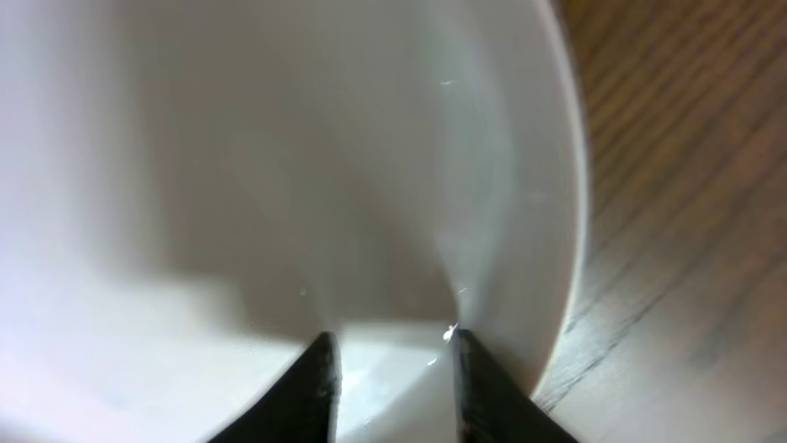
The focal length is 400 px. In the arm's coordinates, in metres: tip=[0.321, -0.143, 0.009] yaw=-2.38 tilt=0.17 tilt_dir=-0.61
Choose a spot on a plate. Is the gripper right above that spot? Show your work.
Plate: pixel (293, 165)
Going straight down, the gripper lands at: (391, 325)
Gap right in the image ≈ -0.024 m
Gap up in the image ≈ 0.045 m
Image right, in the arm's axes = (cos(yaw), sin(yaw)) = (cos(-2.38), sin(-2.38)) = (-0.724, -0.690)
Image up, in the arm's axes = (-sin(yaw), cos(yaw)) = (0.690, -0.724)
Move = gap right × image right + gap up × image up = -0.024 × (-0.724, -0.690) + 0.045 × (0.690, -0.724) = (0.048, -0.016) m
Goal = tip + move = (0.321, -0.143) + (0.048, -0.016) = (0.369, -0.159) m
Length of the move = √(0.048² + (-0.016)²) = 0.051 m
Lined up (within 0.02 m)? 0.051 ≥ 0.02, so no
